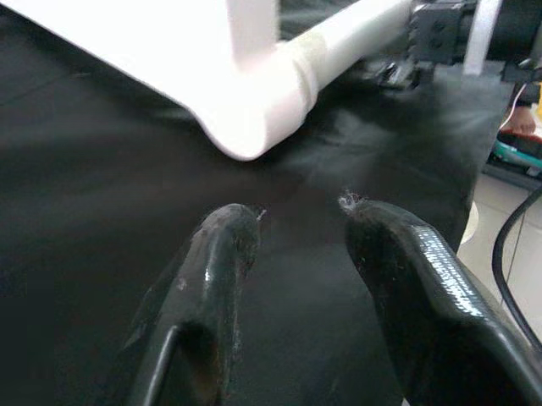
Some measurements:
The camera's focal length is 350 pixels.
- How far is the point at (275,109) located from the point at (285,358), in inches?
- 5.2 in.
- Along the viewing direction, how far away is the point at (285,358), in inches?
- 5.5 in.
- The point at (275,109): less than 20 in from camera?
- Yes.
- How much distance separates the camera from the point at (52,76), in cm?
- 28.4 cm.
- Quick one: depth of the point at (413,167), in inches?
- 9.0 in.
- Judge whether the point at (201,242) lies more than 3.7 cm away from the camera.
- Yes.
